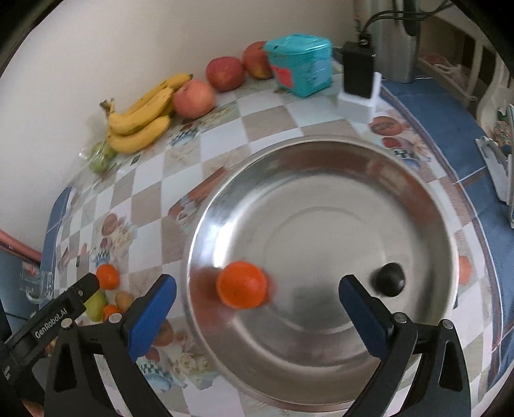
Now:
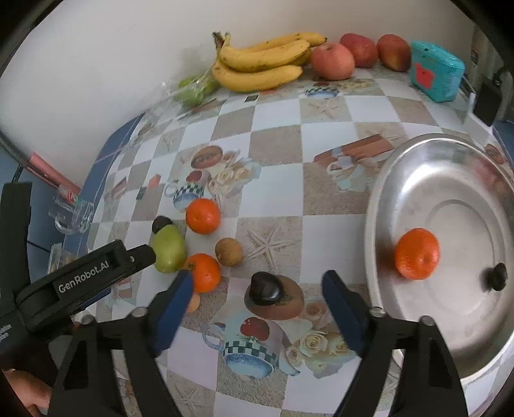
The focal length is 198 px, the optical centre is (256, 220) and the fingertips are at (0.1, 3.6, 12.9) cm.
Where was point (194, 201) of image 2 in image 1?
[99, 267]
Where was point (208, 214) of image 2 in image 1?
[109, 275]
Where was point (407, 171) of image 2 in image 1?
[233, 202]
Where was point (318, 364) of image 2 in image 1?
[196, 378]
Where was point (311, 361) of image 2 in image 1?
[190, 376]
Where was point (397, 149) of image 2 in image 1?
[218, 185]
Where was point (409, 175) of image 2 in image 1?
[239, 204]
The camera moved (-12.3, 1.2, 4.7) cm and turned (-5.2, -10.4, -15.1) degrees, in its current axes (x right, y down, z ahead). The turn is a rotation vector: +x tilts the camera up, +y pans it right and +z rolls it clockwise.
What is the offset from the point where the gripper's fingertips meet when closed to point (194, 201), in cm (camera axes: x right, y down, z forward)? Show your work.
Match in image 1: (99, 267)
Lens distortion: too large to triangulate
Depth: about 19.9 cm
Right of the camera: about -6.4 cm
Down from the camera: about -1.9 cm
Offset = (right, down, depth) - fingertips = (-6.4, -1.9, 19.9) - (0.1, 3.6, 12.9) = (-6.5, -5.5, 7.0) cm
Would closing now pinch that exact spot? no
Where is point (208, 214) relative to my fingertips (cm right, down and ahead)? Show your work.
Match in image 1: (109, 275)
Lens distortion: too large to triangulate
Depth: about 19.2 cm
Right of the camera = (x - centre x) * depth / focal length = (208 - 256) * 19.2 / 198 = -4.7 cm
Down from the camera = (y - centre y) * depth / focal length = (214 - 220) * 19.2 / 198 = -0.6 cm
Offset = (right, down, depth) - fingertips = (-4.7, -0.6, 19.2) - (0.1, 3.6, 12.9) = (-4.8, -4.2, 6.3) cm
Would closing now pinch that exact spot? no
